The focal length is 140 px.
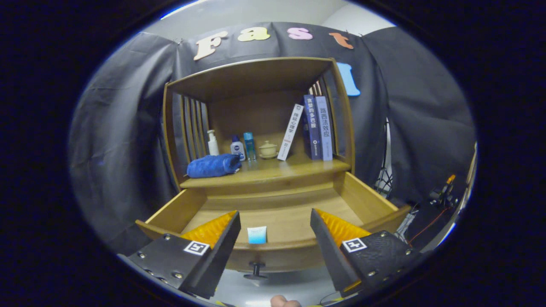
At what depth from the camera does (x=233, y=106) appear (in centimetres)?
64.5

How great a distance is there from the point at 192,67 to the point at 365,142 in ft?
4.44

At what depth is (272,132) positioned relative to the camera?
2.246 feet

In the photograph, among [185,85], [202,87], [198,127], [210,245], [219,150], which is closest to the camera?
[210,245]

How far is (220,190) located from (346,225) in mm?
485

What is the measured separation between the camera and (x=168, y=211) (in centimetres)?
24.9

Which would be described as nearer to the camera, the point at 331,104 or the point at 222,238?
the point at 222,238

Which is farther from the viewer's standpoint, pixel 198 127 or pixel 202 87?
pixel 198 127

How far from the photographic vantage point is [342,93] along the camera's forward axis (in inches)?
13.11

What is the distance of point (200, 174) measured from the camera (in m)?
0.41

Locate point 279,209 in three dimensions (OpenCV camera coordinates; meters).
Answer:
(0.009, 0.176, 0.400)

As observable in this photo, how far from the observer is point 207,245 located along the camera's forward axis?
6.4cm

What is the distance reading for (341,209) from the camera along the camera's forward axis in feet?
1.11

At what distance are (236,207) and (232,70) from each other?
0.51 m

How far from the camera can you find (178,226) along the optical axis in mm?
268

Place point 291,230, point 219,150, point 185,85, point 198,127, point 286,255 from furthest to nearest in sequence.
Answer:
point 219,150
point 198,127
point 185,85
point 291,230
point 286,255

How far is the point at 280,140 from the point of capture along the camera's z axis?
0.69 metres

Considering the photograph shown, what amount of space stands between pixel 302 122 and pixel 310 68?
0.27 m

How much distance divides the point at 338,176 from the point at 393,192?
38.71 inches

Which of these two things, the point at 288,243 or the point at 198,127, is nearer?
the point at 288,243

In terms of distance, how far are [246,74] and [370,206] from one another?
560 mm

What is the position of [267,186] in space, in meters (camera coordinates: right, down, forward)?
(-0.030, 0.113, 0.487)

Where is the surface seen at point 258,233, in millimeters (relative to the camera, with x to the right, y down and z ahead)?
(-43, 209, 299)
